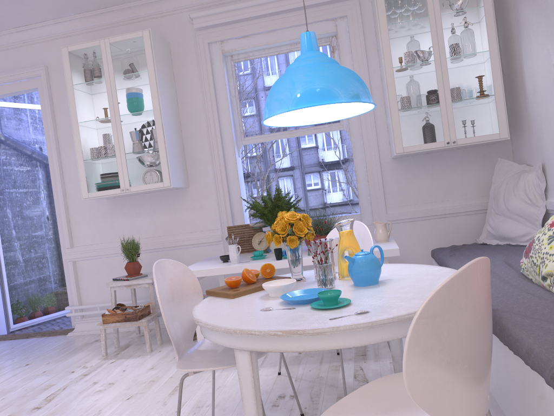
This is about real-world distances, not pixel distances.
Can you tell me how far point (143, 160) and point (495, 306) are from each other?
2.95m

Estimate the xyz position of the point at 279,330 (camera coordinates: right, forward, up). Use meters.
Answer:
(0.01, 1.49, -0.38)

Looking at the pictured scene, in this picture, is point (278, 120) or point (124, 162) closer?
point (278, 120)

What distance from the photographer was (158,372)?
3.16m

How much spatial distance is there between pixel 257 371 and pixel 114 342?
8.73 ft

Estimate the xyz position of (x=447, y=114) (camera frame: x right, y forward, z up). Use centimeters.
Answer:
(126, 354, 69)

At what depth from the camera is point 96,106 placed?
13.2 ft

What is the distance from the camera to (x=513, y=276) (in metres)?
2.41

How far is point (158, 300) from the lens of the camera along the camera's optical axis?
182 centimetres

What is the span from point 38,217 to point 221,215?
7.94ft

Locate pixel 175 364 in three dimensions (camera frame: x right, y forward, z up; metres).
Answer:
(-0.70, 3.28, -1.07)

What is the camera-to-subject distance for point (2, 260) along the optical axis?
4.98 metres

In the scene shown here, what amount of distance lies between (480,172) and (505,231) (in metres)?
0.66

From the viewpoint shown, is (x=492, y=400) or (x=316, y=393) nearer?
(x=492, y=400)

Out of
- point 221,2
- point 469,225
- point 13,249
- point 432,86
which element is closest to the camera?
point 432,86

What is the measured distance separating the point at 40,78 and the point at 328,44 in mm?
2753

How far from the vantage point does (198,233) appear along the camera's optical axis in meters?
4.33

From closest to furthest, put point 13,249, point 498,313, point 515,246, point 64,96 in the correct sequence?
point 498,313, point 515,246, point 64,96, point 13,249

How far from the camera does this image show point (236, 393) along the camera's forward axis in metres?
2.64

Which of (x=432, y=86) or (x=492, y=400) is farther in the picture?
(x=432, y=86)

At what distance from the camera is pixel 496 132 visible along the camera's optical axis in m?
3.49

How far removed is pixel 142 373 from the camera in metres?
3.19

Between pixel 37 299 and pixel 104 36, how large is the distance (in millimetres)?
2904
